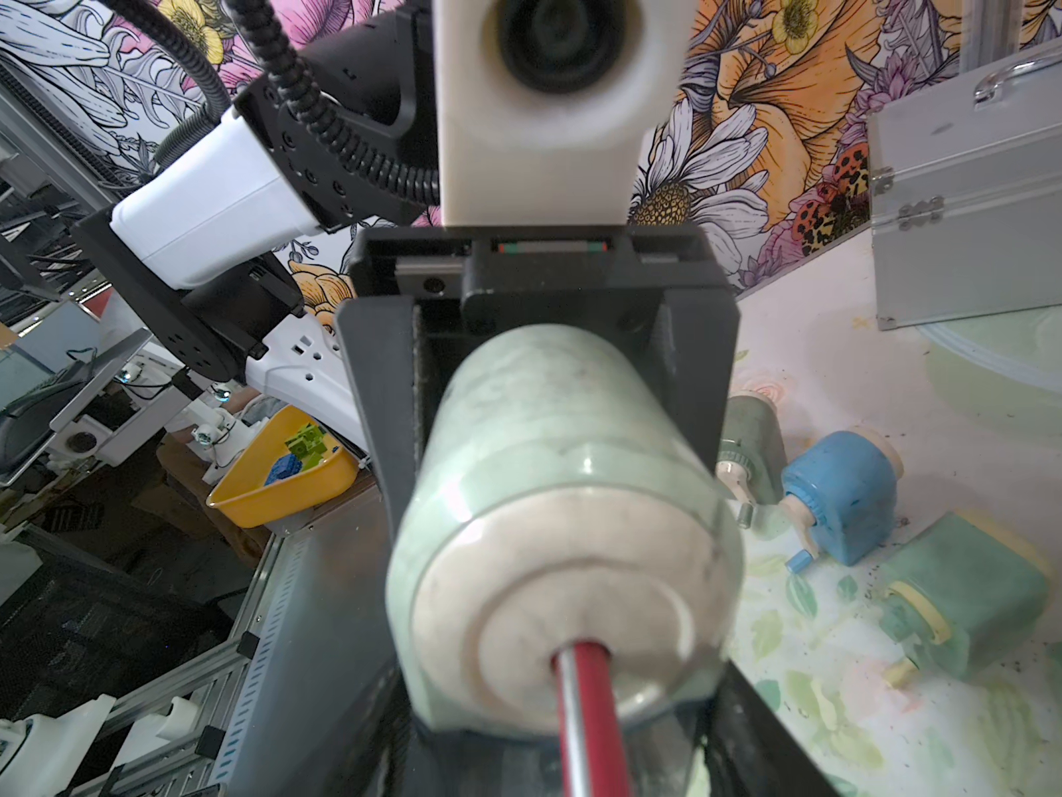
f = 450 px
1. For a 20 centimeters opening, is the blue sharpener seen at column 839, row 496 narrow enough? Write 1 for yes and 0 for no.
1
